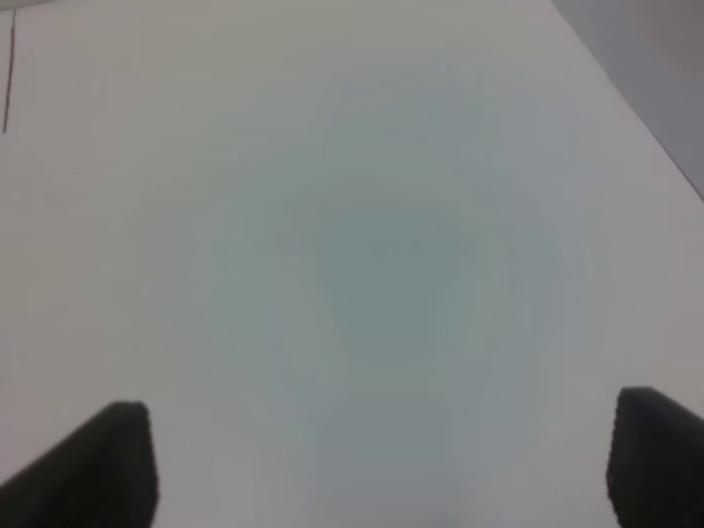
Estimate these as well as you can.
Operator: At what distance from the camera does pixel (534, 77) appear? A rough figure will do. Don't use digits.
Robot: fifty-five centimetres
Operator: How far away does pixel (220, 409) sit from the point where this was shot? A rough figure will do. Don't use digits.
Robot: thirty-eight centimetres
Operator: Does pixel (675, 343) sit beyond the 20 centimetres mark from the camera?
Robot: yes
